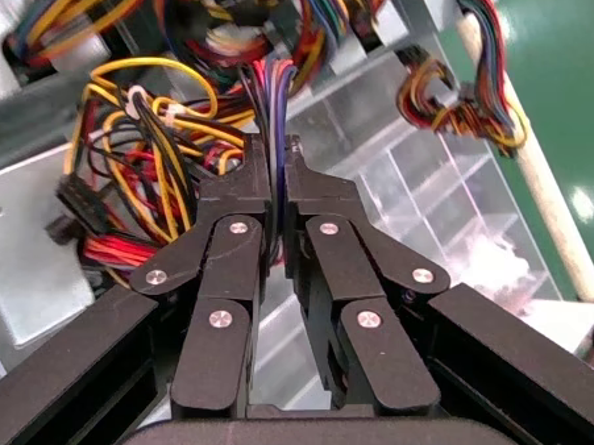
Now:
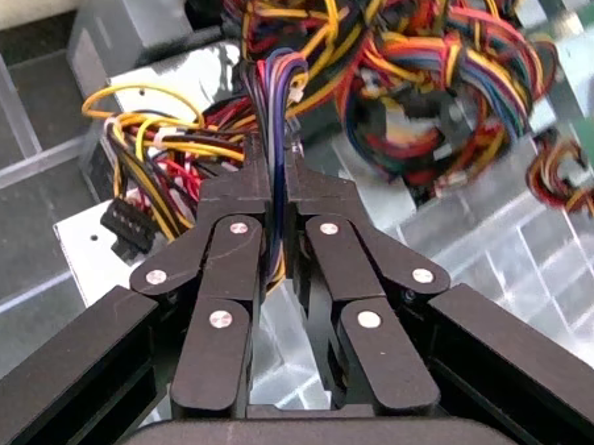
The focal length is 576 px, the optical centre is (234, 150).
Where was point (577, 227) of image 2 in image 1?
[451, 148]
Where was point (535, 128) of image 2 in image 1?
[384, 39]
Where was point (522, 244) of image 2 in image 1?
[392, 165]
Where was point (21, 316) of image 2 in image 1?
out of view
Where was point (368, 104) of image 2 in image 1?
[188, 6]
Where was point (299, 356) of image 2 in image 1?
hidden
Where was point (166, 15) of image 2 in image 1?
out of view
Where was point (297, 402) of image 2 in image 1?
hidden
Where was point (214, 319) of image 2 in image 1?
on the gripper
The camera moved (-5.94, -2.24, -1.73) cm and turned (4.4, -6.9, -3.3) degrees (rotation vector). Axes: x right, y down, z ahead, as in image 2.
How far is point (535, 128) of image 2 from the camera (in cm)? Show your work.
Same point in image 1: (384, 39)
Lens distortion: small
Corrected for the turn = (384, 39) rotated by (-4.4, 6.9, 3.3) degrees = (464, 92)
Disparity in x = 464 − 535 = -71 px
Pixels from centre = 464 − 234 = 230 px
Depth = (focal length × move right − pixels from centre × move ahead) ÷ disparity = (576 × (-5.94) − 230 × (-1.73)) ÷ (-71) = (-3421.44 − (-397.9)) ÷ (-71) = -3023.54 ÷ (-71) = 42.6 cm
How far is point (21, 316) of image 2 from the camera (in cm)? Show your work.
Same point in image 1: out of view, so can't triangulate
Depth by eye ≈ 39.4 cm
